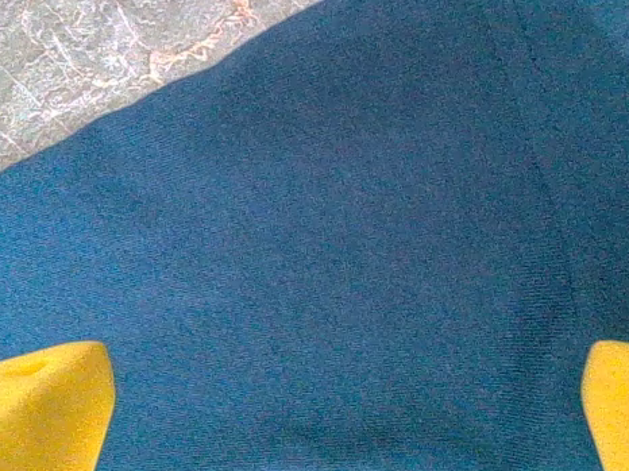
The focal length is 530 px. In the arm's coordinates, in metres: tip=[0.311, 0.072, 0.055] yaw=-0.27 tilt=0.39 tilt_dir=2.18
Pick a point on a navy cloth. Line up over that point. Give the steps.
Navy cloth: pixel (350, 253)
Going straight down, the gripper lands at: (395, 279)
Error right in the picture ≈ -0.012 m
Error up in the picture ≈ 0.006 m
Picture right, in the arm's axes = (cos(yaw), sin(yaw)) = (cos(-0.27), sin(-0.27)) = (0.964, -0.267)
Picture up, in the arm's axes = (-sin(yaw), cos(yaw)) = (0.267, 0.964)
Move = error right * picture right + error up * picture up = -0.012 * (0.964, -0.267) + 0.006 * (0.267, 0.964) = (-0.010, 0.009) m
Target = tip + move = (0.311, 0.072) + (-0.010, 0.009) = (0.301, 0.081) m
Length of the move = sqrt((-0.010)^2 + 0.009^2) = 0.013 m
Already lined up (within 0.02 m)? 0.013 < 0.02, so yes
